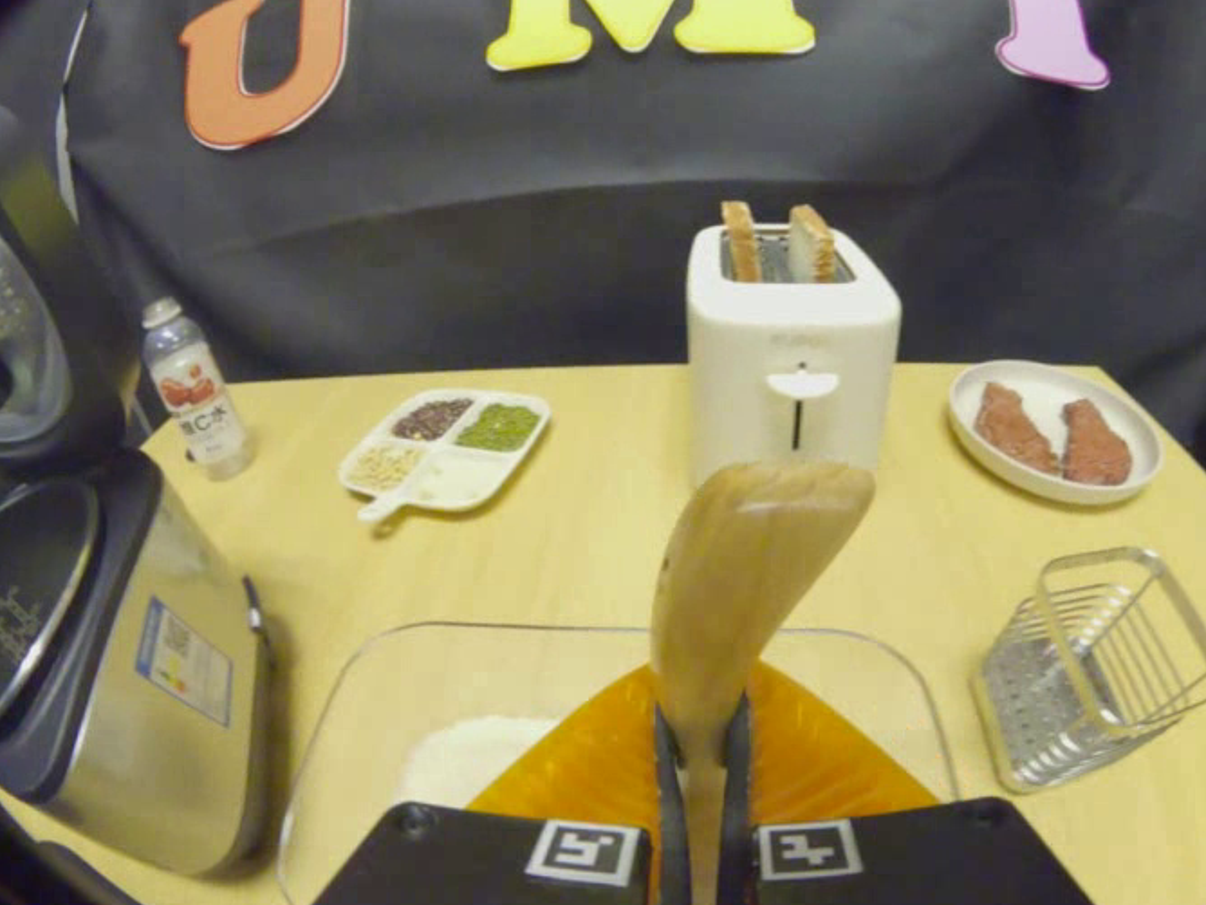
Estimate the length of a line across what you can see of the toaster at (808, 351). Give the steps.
True span ~ 12.1 cm
Edge pixels: (688, 354), (895, 350)
Apparent span = sqrt((895 - 688)**2 + (354 - 350)**2) = 207 px
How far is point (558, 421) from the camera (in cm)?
50.2
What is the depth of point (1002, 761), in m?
0.207
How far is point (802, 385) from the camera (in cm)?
31.4
